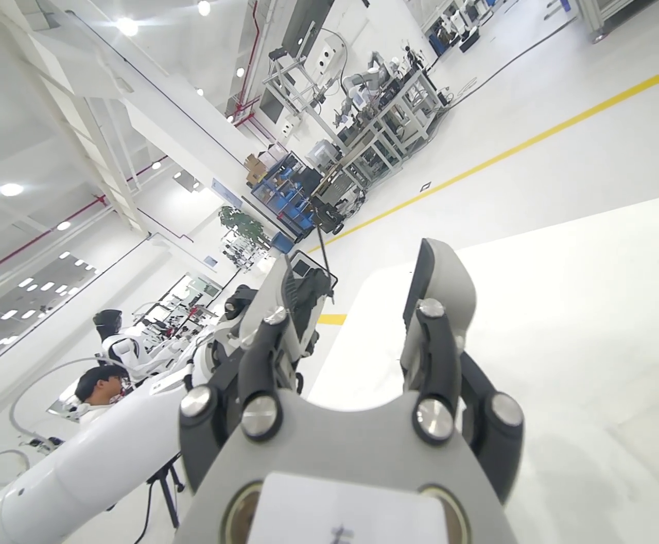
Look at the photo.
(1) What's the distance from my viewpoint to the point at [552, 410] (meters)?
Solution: 0.22
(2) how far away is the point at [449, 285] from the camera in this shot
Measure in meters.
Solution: 0.09
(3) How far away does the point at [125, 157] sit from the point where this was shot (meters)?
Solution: 5.17
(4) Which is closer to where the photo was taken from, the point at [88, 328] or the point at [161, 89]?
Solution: point at [161, 89]
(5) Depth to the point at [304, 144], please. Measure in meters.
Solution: 5.35
